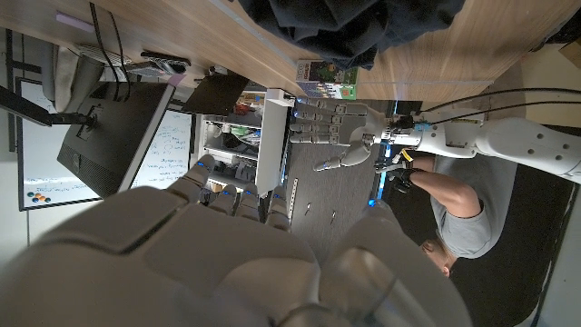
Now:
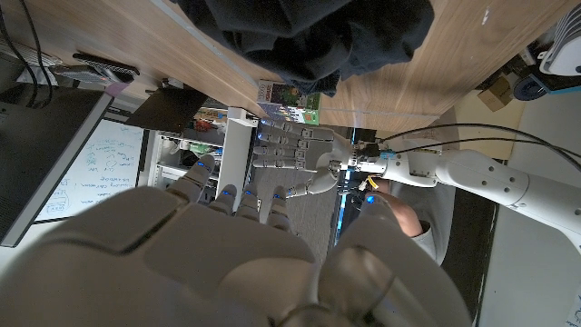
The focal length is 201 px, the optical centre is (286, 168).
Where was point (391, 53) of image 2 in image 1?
[427, 22]
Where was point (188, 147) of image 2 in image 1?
[229, 130]
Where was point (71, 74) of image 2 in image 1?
[137, 71]
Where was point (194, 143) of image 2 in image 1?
[235, 126]
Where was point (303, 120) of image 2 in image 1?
[341, 95]
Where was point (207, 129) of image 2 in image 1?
[246, 112]
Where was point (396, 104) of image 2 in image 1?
[441, 72]
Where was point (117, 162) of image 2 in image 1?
[172, 145]
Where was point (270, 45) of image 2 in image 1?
[315, 32]
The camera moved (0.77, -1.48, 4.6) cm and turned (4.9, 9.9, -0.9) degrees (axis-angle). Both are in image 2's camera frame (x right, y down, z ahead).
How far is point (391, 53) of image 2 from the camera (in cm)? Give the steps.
Match in image 1: (427, 22)
Lens distortion: small, but non-square pixels can throw off triangulation
Estimated depth ≈ 18.5 cm
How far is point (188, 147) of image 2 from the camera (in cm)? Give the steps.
Match in image 1: (229, 130)
Lens distortion: small
With the camera's turn undone = (229, 130) rotated by (-4.9, -9.9, 0.9) degrees = (191, 144)
Shift in x = 191 - 188 = 3 px, too small to triangulate
Estimated depth ≈ 203.4 cm
